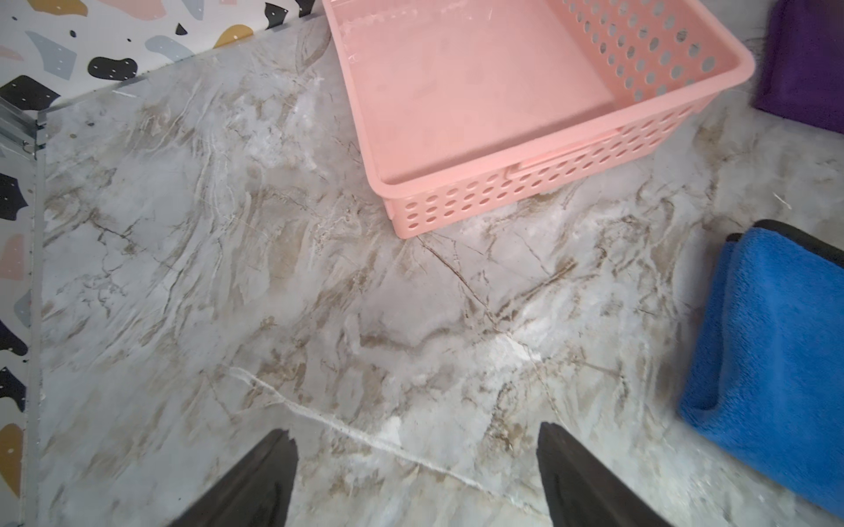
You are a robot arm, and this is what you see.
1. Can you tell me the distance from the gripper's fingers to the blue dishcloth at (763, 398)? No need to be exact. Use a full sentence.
The blue dishcloth is located 9 inches from the end effector's fingertips.
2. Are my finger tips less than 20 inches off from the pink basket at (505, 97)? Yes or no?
Yes
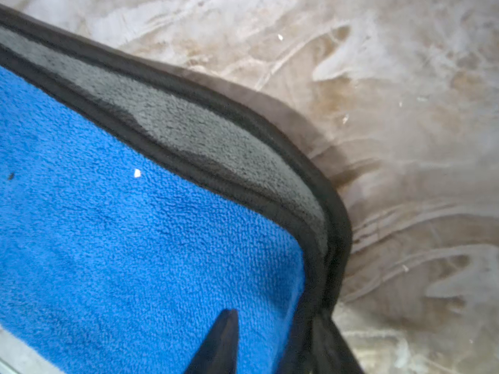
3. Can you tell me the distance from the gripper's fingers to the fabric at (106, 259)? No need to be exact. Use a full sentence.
The fabric at (106, 259) is located 4 inches from the end effector's fingertips.
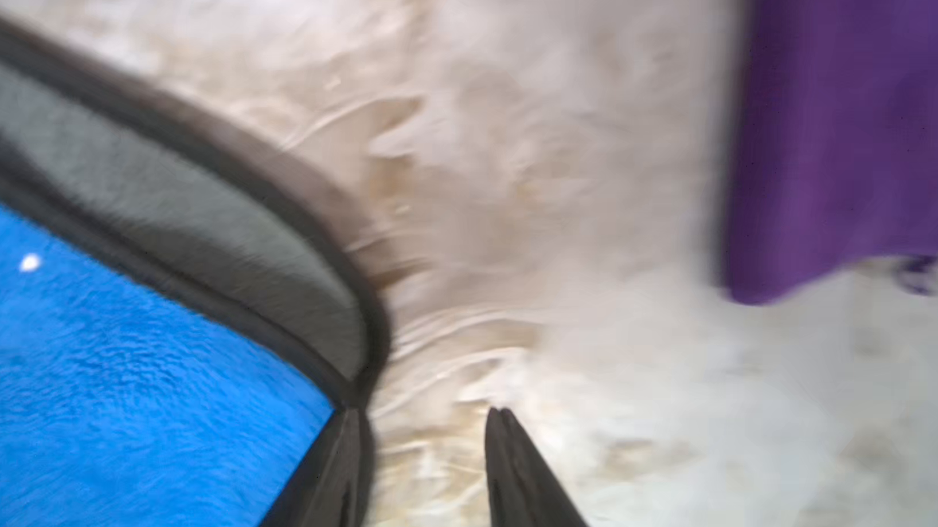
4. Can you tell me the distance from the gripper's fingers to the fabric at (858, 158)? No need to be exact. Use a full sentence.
The fabric at (858, 158) is located 8 inches from the end effector's fingertips.
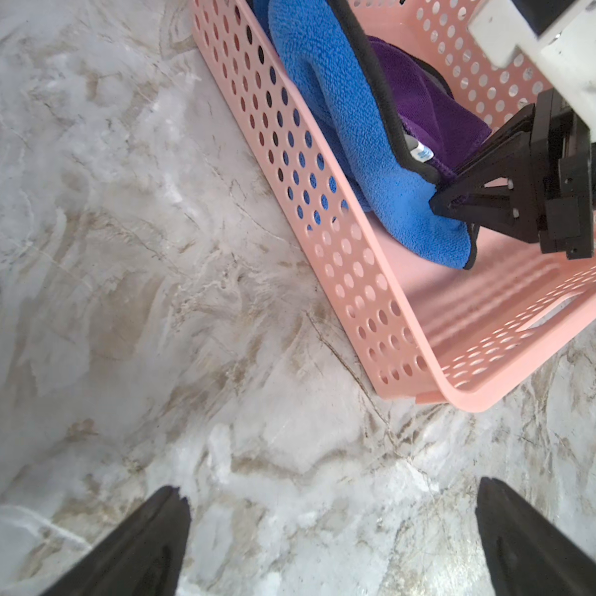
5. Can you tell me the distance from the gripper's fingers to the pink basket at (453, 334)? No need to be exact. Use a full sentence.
The pink basket is located 8 inches from the end effector's fingertips.
